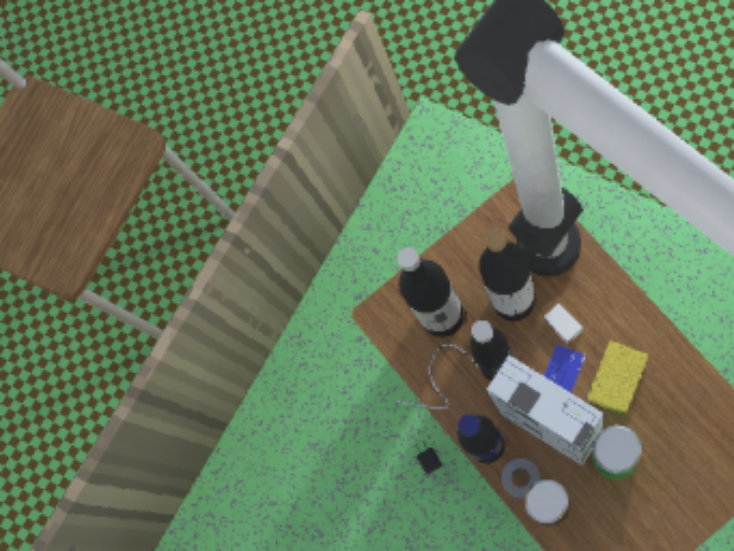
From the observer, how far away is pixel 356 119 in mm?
1618

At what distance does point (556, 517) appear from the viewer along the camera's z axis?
1246 mm

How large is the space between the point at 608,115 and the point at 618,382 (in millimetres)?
589

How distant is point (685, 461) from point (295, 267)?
0.784m

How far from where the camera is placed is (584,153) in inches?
93.24

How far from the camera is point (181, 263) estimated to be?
2557mm

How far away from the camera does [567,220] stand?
136.1cm

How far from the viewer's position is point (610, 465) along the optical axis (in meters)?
1.262

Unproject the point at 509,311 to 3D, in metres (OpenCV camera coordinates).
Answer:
(0.236, 0.057, 1.428)

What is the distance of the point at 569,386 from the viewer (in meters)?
1.424

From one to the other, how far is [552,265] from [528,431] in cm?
28.6

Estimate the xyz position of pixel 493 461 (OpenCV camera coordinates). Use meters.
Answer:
(0.210, 0.309, 1.411)

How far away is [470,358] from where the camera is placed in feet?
4.859

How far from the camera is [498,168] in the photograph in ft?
5.199

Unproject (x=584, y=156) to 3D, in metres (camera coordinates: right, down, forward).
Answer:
(0.596, -0.329, 2.366)
